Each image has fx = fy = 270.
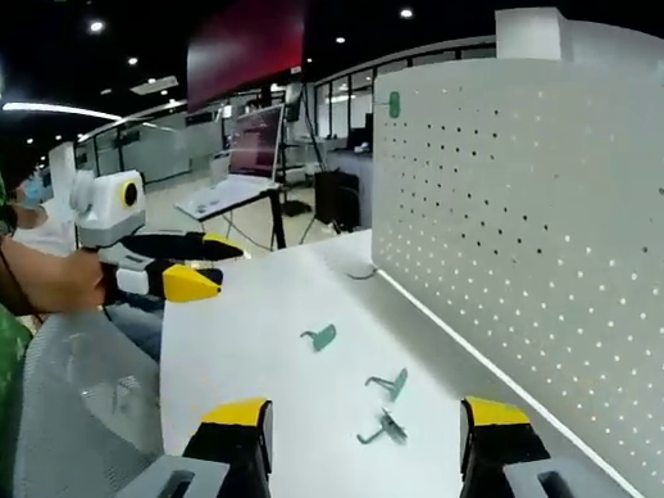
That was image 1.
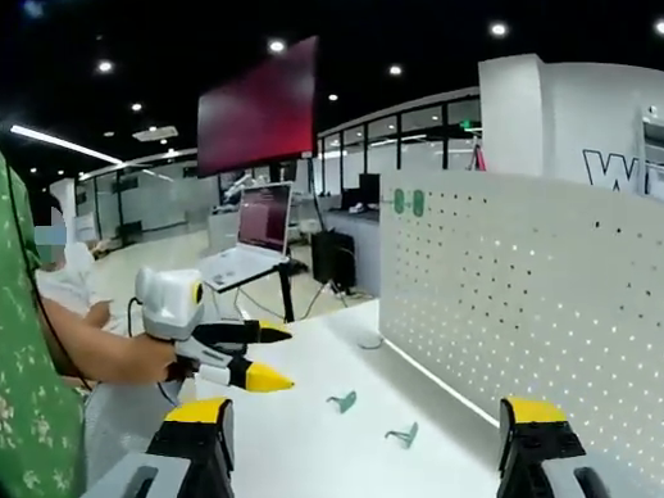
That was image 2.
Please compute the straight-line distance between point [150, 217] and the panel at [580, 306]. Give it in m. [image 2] Looks like 6.791 meters.
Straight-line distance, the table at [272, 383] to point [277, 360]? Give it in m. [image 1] That's roughly 0.039 meters.
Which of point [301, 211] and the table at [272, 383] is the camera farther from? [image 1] Point [301, 211] is further away.
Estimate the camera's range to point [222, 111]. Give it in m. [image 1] Around 4.990 meters.
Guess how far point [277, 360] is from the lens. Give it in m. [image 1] It's about 0.338 meters away.
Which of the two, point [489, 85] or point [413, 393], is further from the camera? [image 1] Probably point [413, 393].
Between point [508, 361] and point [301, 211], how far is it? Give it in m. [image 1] About 3.273 meters, straight-line.
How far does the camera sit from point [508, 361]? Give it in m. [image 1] 0.259 meters or so.
